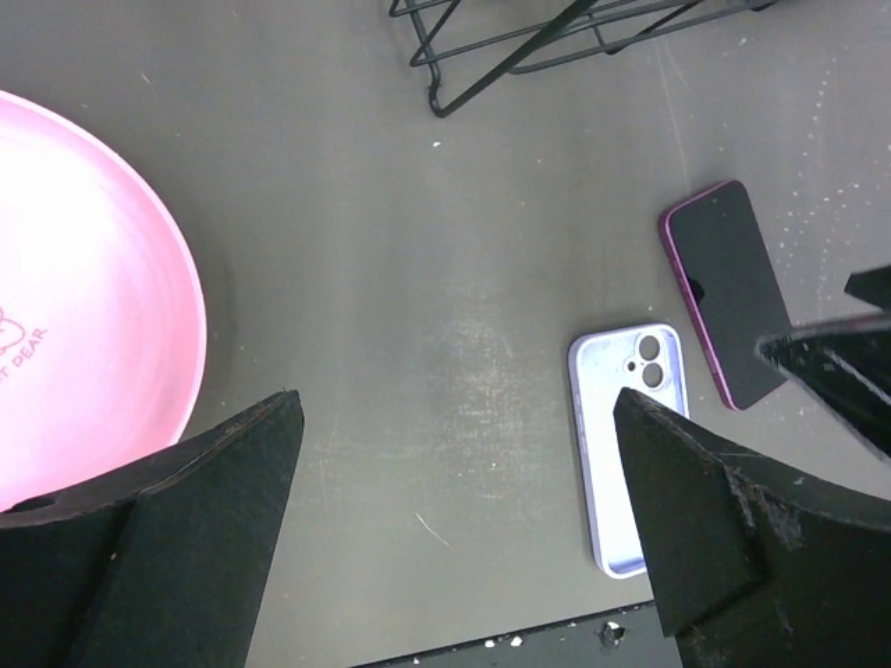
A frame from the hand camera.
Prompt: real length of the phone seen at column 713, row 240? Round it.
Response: 14 centimeters.

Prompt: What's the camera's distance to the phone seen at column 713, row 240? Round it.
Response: 35 centimeters.

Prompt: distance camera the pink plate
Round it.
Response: 24 centimeters.

